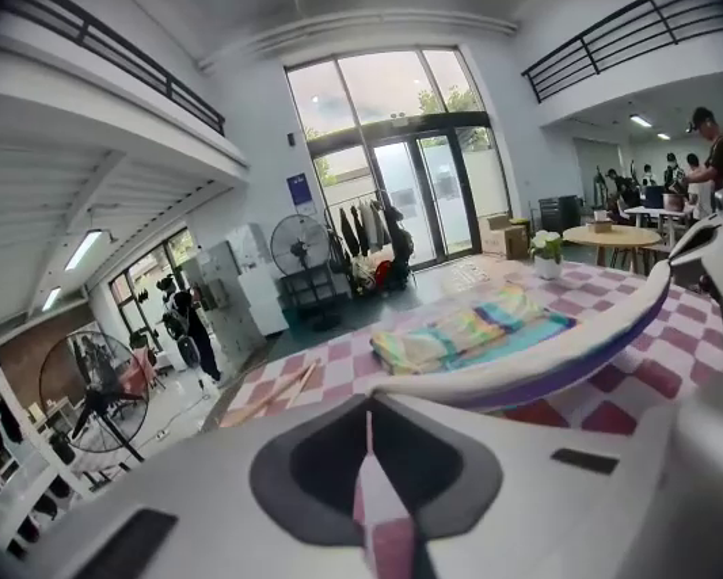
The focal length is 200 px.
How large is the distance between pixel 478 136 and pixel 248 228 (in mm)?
4490

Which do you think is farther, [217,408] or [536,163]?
[536,163]

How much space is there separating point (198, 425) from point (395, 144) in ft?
16.205

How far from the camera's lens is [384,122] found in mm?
2988

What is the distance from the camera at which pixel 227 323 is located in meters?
2.941

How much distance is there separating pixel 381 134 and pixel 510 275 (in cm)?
357.2

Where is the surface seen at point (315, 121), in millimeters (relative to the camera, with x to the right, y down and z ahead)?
(-787, -2844, 2884)

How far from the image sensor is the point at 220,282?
9.054ft

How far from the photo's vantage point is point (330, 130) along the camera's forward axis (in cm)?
295.7

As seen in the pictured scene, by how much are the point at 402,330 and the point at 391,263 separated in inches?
109.32

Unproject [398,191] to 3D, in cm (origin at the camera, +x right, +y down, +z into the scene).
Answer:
(63.1, -171.1, 337.0)

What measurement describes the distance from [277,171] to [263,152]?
0.409 metres

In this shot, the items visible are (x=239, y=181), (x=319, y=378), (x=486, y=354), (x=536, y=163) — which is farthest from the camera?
(x=536, y=163)

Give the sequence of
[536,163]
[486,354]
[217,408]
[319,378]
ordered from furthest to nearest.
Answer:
1. [536,163]
2. [217,408]
3. [319,378]
4. [486,354]

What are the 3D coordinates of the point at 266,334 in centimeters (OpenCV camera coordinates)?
(-146.9, 68.6, 297.5)

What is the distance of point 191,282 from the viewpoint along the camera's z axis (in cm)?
272.7

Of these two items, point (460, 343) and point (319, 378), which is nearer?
point (460, 343)

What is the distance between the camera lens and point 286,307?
3015mm

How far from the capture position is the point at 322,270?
3.193 metres

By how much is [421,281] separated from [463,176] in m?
2.224

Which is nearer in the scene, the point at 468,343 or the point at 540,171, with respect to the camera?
the point at 468,343

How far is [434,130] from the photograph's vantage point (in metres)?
3.099

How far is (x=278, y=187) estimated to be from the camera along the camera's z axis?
2.902m
